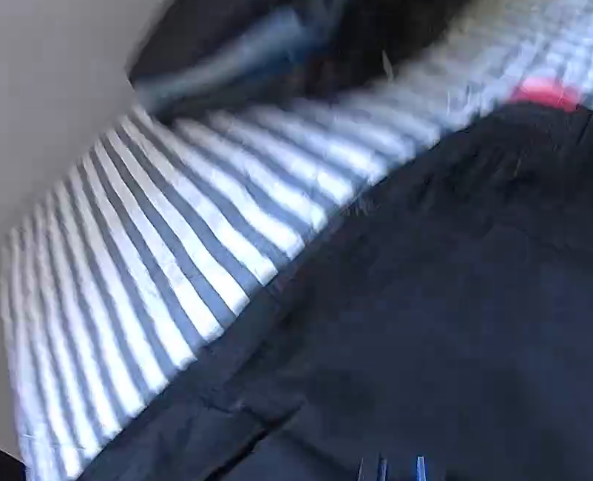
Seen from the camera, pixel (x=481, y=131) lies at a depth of 9 inches.
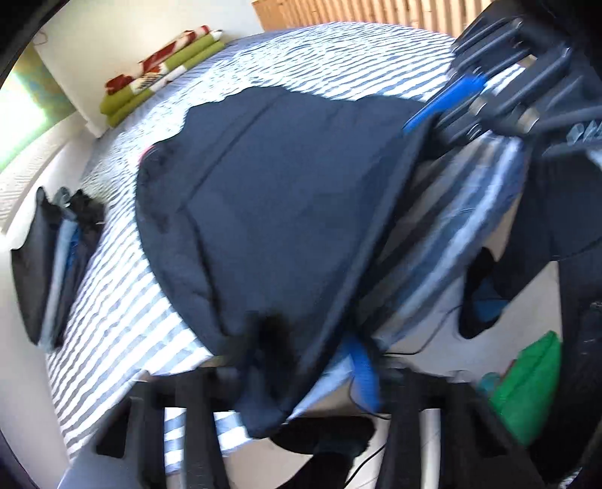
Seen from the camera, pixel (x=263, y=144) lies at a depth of 8 inches.
